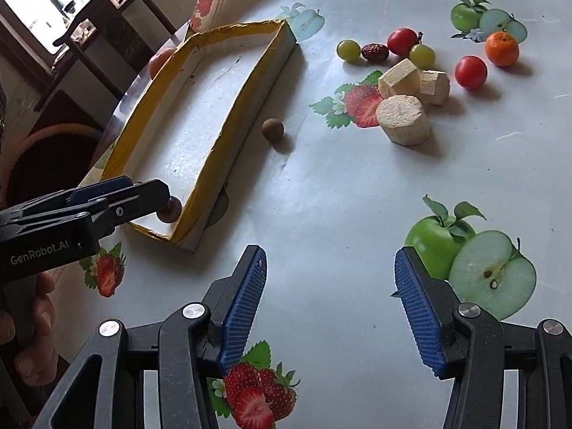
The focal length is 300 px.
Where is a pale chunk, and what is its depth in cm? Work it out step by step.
Pixel: (403, 119)
Edges: (392, 96), (414, 144)
Apparent size = sqrt((414 - 392)^2 + (144 - 96)^2) = 53 px
Real size ≈ 4.2 cm
Distance from the camera = focal length * real size / apparent size = 300 * 4.2 / 53 = 23.8 cm
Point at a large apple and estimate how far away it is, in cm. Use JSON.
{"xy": [490, 274], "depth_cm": 16.0}
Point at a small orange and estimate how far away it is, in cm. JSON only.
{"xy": [501, 48], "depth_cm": 22.9}
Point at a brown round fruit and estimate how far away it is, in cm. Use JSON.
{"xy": [272, 130], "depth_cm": 27.5}
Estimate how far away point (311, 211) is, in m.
0.234
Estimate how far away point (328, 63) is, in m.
0.325
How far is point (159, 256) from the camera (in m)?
0.267
